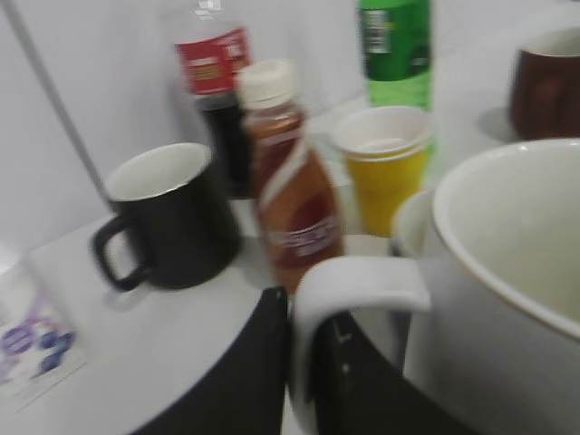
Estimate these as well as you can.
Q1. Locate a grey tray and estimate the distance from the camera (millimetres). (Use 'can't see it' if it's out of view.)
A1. can't see it

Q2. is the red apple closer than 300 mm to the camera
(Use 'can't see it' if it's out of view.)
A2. can't see it

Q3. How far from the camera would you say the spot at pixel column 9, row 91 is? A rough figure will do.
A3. 392 mm

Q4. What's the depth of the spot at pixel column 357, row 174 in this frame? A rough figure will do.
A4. 324 mm

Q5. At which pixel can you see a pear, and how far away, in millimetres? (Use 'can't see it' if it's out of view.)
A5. can't see it

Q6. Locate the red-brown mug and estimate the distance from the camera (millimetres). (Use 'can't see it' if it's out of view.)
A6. column 546, row 82, 369 mm

